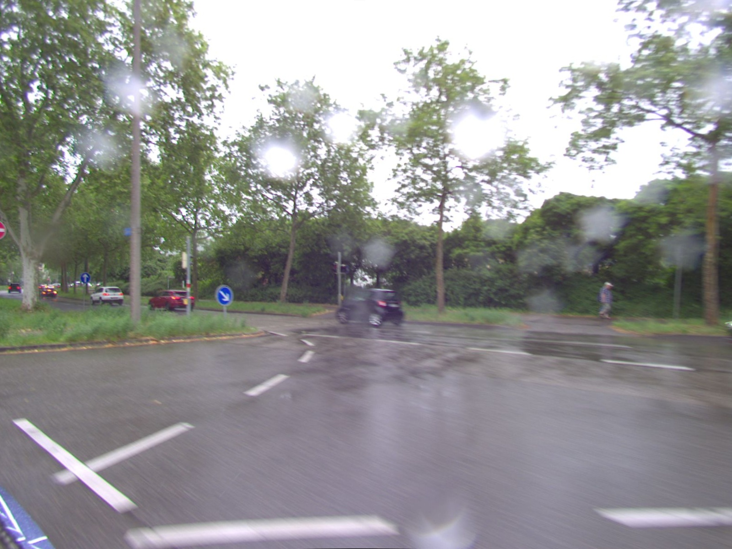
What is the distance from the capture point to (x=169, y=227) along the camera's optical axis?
39.9m

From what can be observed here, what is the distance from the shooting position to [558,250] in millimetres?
23281

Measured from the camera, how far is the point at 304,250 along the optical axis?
3503cm

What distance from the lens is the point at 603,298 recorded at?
20365mm

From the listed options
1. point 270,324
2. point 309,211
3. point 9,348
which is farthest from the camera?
point 309,211

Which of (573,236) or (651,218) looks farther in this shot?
(573,236)

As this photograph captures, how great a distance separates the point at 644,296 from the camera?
70.7ft

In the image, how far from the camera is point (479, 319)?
19.4m

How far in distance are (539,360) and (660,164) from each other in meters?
10.9

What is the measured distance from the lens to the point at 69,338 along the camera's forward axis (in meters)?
11.0

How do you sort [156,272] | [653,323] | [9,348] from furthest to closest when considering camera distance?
1. [156,272]
2. [653,323]
3. [9,348]

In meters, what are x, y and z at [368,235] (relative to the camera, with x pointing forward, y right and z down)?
(32.01, 0.18, -2.63)

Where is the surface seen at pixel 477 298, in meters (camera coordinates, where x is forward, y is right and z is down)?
(26.63, 6.51, 1.35)

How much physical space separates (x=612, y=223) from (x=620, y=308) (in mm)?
4637

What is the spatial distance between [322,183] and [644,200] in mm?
16294

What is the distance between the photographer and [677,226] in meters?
19.5

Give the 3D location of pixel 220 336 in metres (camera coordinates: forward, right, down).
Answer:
(13.93, -4.46, 1.85)

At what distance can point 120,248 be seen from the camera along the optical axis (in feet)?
181

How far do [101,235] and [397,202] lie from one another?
32.9 m

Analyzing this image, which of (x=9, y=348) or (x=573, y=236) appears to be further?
(x=573, y=236)

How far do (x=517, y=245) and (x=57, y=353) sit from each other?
23413 millimetres

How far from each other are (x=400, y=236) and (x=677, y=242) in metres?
15.2

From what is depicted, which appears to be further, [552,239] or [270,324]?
[552,239]
